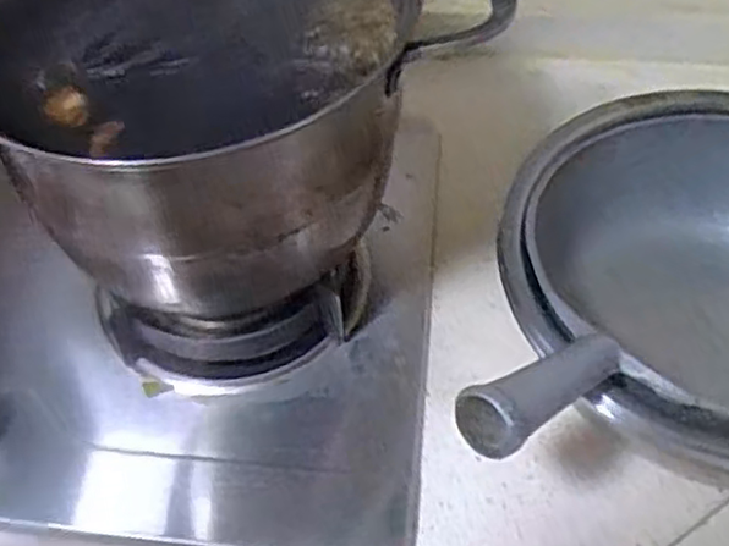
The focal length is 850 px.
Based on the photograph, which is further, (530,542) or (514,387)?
(530,542)

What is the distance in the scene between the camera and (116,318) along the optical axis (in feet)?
1.896

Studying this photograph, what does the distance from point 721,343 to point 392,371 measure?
0.776ft

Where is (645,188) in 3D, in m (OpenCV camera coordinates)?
(0.206, -0.062, 0.648)

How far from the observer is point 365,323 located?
0.634 meters

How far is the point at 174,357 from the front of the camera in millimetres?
597

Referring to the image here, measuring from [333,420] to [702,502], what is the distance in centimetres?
24.1

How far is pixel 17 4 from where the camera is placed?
0.526 m

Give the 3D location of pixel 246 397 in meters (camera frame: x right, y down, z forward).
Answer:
(-0.083, 0.088, 0.596)

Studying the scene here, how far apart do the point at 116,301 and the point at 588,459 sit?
33.2 cm

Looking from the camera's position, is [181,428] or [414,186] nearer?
[181,428]

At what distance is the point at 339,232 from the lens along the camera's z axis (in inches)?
20.81

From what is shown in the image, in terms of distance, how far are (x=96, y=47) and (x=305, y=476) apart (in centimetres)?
30.5

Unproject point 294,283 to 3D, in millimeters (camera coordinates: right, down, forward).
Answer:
(-45, 7, 540)

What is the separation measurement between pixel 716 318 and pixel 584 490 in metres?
0.172

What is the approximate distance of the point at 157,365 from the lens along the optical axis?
60.2 centimetres

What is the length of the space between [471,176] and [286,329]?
280 millimetres

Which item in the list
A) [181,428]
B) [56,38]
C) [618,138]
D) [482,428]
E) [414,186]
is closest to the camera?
[482,428]

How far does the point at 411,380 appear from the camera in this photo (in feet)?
1.975

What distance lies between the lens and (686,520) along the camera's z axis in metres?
0.551

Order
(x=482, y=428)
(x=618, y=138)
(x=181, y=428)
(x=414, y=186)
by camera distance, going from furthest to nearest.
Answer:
(x=414, y=186) → (x=618, y=138) → (x=181, y=428) → (x=482, y=428)

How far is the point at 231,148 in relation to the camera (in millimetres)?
400

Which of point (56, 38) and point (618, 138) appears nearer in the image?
point (56, 38)
